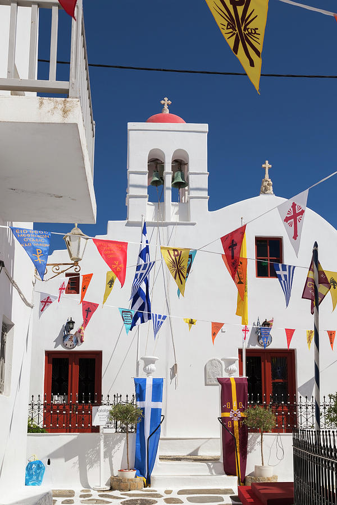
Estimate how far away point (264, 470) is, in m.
11.531
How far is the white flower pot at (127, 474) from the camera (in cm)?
1128.1
